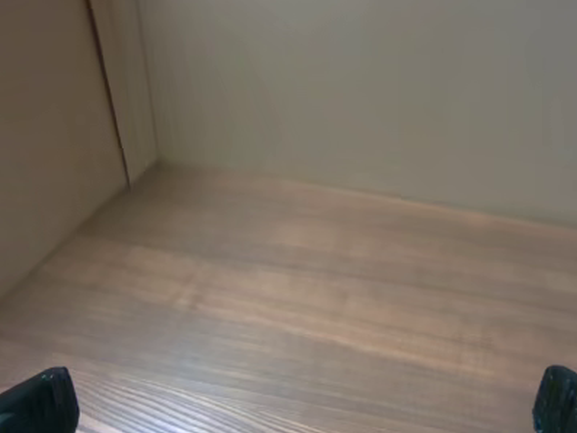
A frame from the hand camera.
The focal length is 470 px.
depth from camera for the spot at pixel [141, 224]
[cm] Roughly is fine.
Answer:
Its depth is about 83cm.
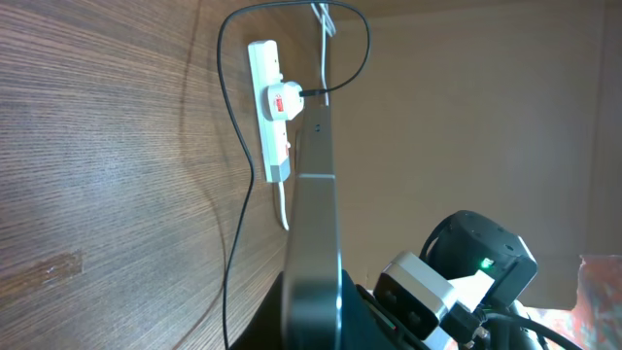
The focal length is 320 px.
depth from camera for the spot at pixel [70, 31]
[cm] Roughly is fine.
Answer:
Its depth is about 20cm.
